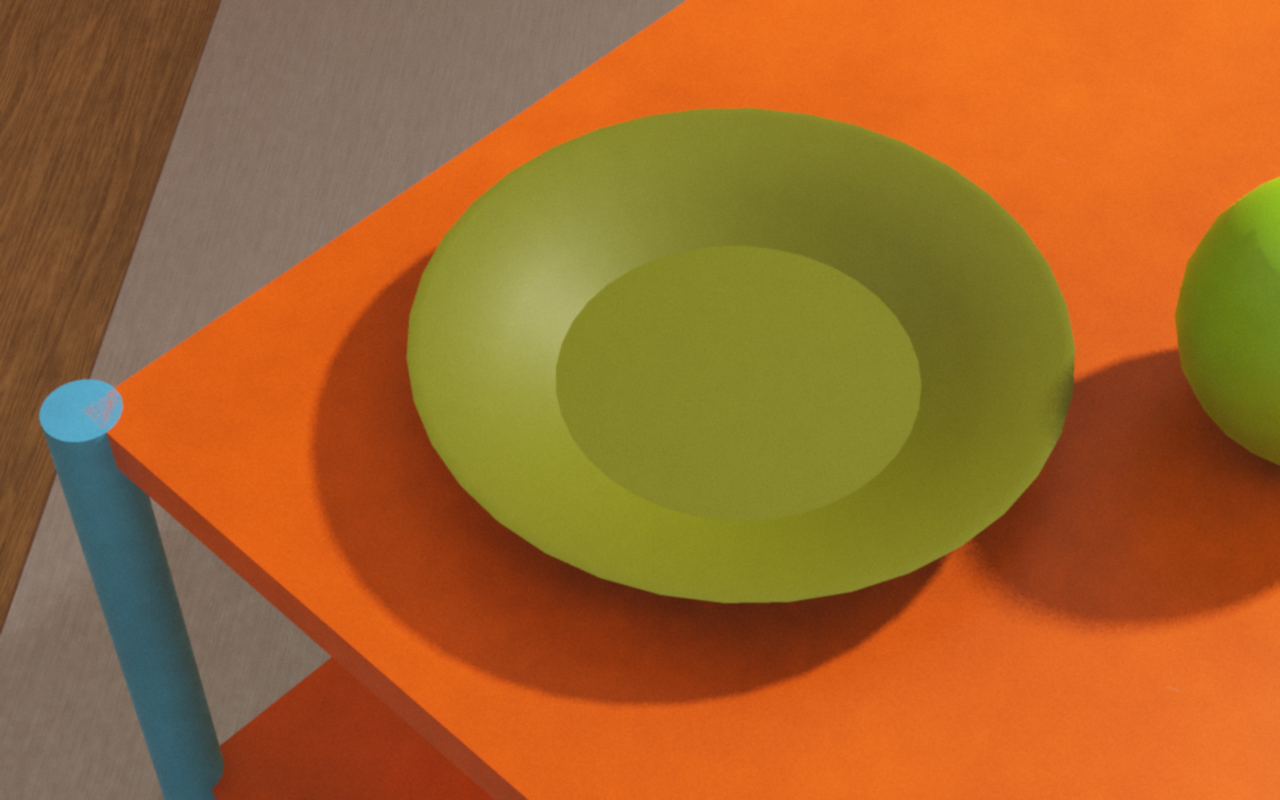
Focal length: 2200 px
Query: How far away does the plate at column 741, row 355 sit from the point where this was shot? Tell me briefly.
Result: 53.4 cm from the camera.
Query: I'm trying to figure out if point column 111, row 678 or point column 750, row 430 is closer to the camera. Which? Answer in a sentence.
Result: The nearer one is point column 750, row 430.
Query: So how far away from us is point column 305, row 329 in this picture? Tell me briefly.
Result: Maybe 54.6 cm.
Query: How far from point column 687, row 488 is the plate at column 741, row 355? Answer in a sentence.
Result: It's about 4.3 cm.
Query: Point column 838, row 258 is how far from point column 343, row 677? Tell me briefly.
Result: Roughly 22.2 cm in a straight line.
Query: I'd like to know the distance between point column 750, row 430 and point column 111, row 678. Tell me briefly.
Result: About 27.1 cm apart.
Query: Pick the farther one: point column 343, row 677 or point column 838, row 258. Answer in a sentence.
Result: Point column 343, row 677 is deeper.
Query: From this vantage point, how far off is point column 208, row 767? Answer in a sentence.
Result: That's 64.2 cm.
